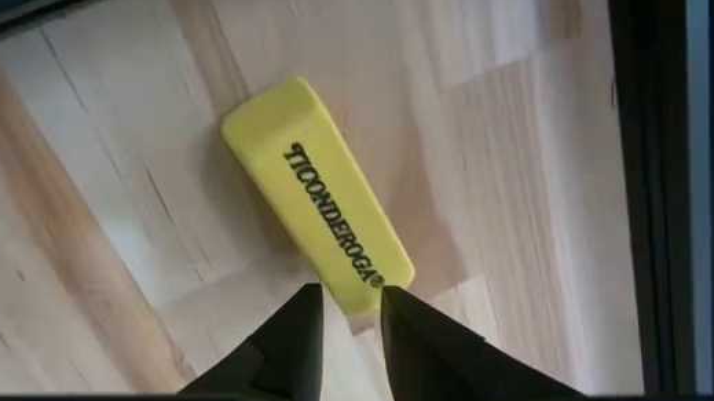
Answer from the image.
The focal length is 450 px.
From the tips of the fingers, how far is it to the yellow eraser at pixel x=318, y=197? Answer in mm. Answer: 28
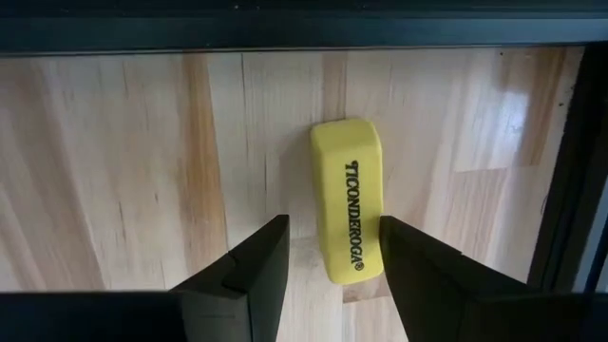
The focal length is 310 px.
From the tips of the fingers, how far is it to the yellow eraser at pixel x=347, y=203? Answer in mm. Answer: 10
